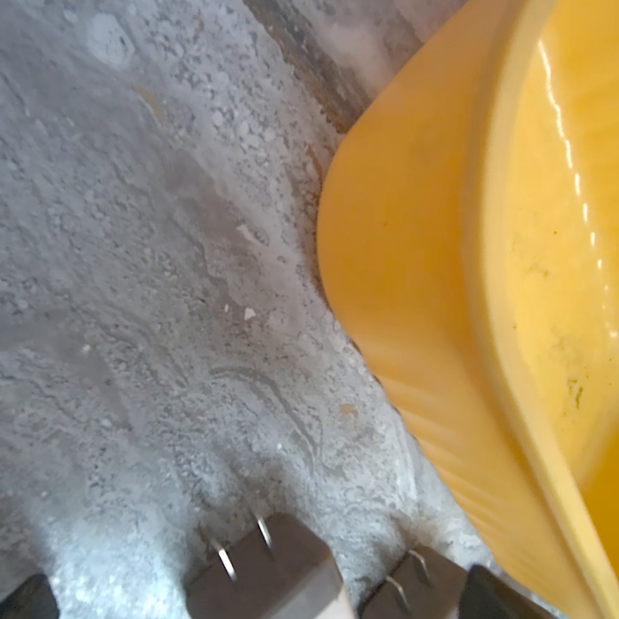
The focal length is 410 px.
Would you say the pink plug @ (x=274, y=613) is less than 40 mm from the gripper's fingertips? yes
